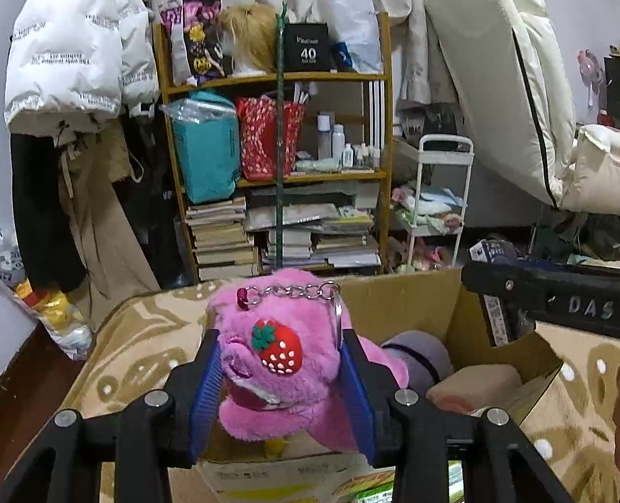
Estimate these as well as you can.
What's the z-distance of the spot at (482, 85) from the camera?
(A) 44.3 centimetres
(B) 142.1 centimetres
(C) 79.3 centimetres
(C) 79.3 centimetres
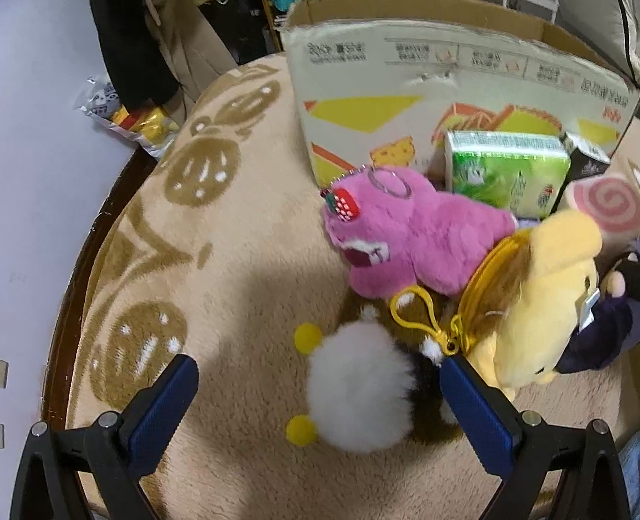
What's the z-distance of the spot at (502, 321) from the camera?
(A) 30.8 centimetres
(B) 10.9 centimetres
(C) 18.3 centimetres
(B) 10.9 centimetres
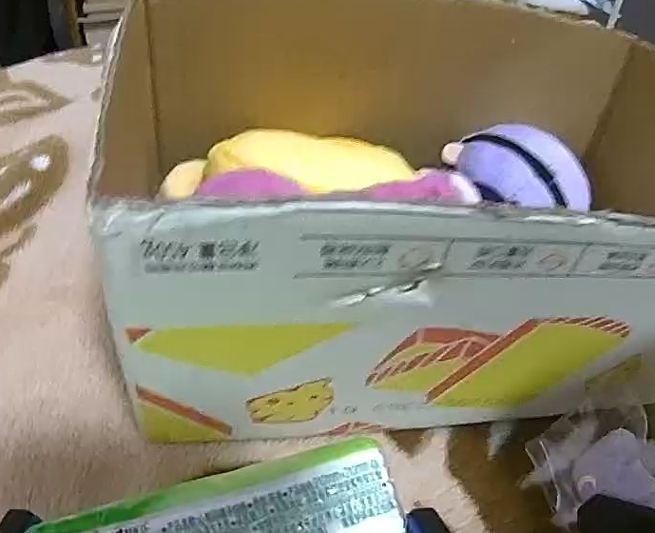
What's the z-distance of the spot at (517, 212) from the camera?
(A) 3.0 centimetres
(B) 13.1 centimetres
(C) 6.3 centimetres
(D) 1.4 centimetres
(B) 13.1 centimetres
